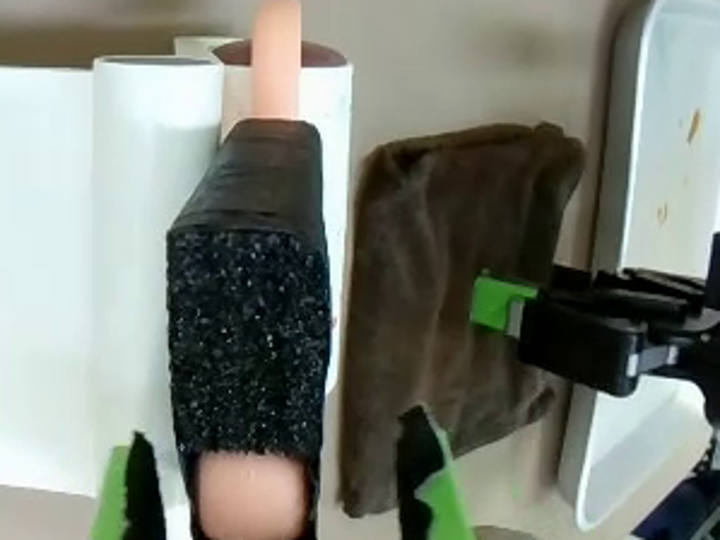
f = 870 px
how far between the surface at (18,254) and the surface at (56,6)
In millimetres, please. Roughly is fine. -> They're about 85 millimetres apart.
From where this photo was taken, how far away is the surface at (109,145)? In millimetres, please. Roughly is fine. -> Its depth is about 159 millimetres.
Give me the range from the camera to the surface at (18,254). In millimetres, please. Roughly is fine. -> I'd estimate 178 millimetres.
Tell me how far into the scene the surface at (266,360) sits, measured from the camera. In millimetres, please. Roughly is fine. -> Its depth is about 107 millimetres.
